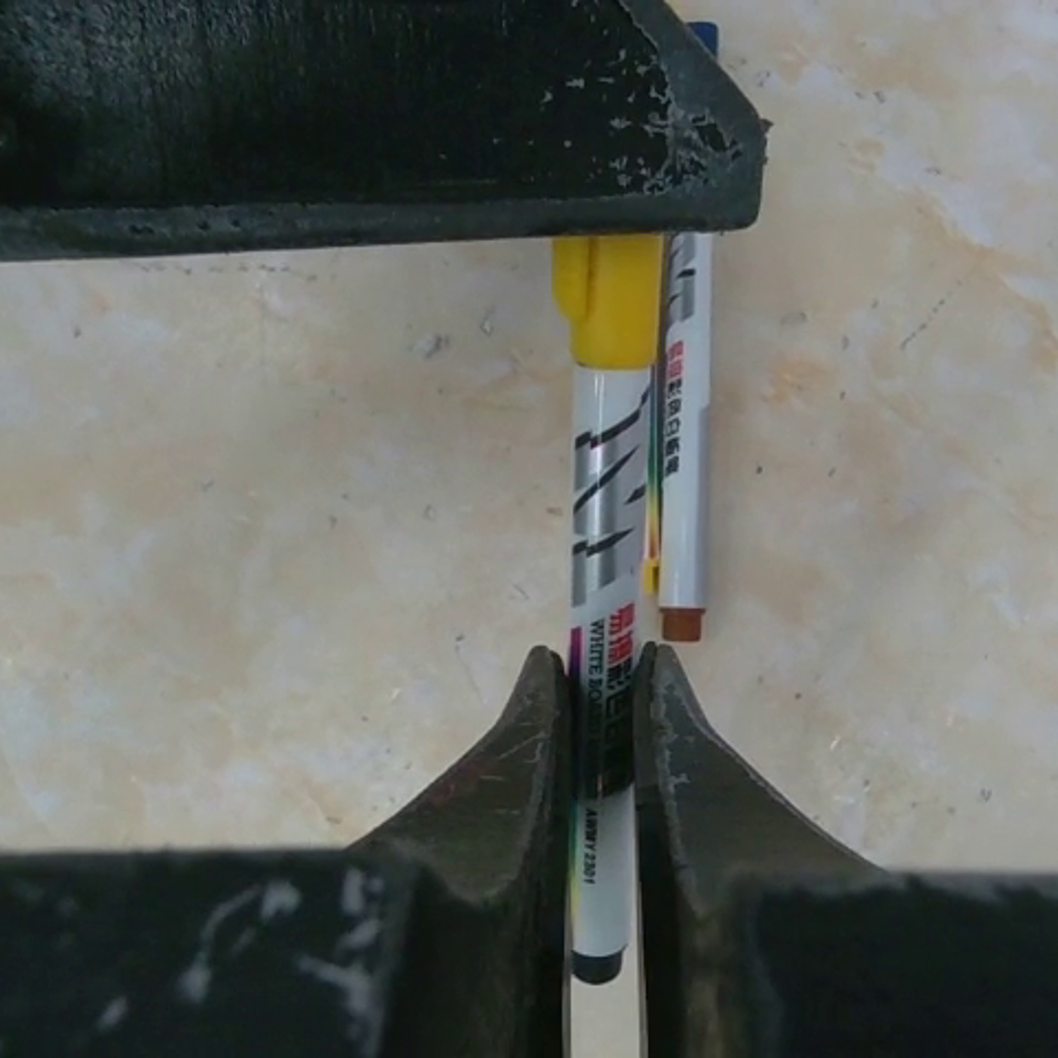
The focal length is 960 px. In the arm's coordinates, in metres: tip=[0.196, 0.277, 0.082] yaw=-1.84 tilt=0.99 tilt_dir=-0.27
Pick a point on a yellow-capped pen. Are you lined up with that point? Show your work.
Yellow-capped pen: at (609, 265)
Going straight down, the gripper lands at: (619, 661)
Offset right in the image ≈ 0.000 m
Offset up in the image ≈ 0.054 m
Image right, in the arm's axes = (cos(yaw), sin(yaw)) = (cos(-1.84), sin(-1.84)) = (-0.266, -0.964)
Image up, in the arm's axes = (-sin(yaw), cos(yaw)) = (0.964, -0.266)
Move = offset right × image right + offset up × image up = 0.000 × (-0.266, -0.964) + 0.054 × (0.964, -0.266) = (0.052, -0.014) m
Goal = tip + move = (0.196, 0.277) + (0.052, -0.014) = (0.248, 0.263) m
Length of the move = √(0.052² + (-0.014)²) = 0.054 m
Lined up (within 0.02 m)? 0.054 ≥ 0.02, so no
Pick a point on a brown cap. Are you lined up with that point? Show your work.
Brown cap: at (682, 618)
Going straight down, the gripper lands at: (619, 661)
Offset right in the image ≈ 0.014 m
Offset up in the image ≈ 0.009 m
Image right, in the arm's axes = (cos(yaw), sin(yaw)) = (cos(-1.84), sin(-1.84)) = (-0.266, -0.964)
Image up, in the arm's axes = (-sin(yaw), cos(yaw)) = (0.964, -0.266)
Move = offset right × image right + offset up × image up = 0.014 × (-0.266, -0.964) + 0.009 × (0.964, -0.266) = (0.005, -0.016) m
Goal = tip + move = (0.196, 0.277) + (0.005, -0.016) = (0.201, 0.261) m
Length of the move = √(0.005² + (-0.016)²) = 0.017 m
Lined up (within 0.02 m)? 0.017 < 0.02, so yes
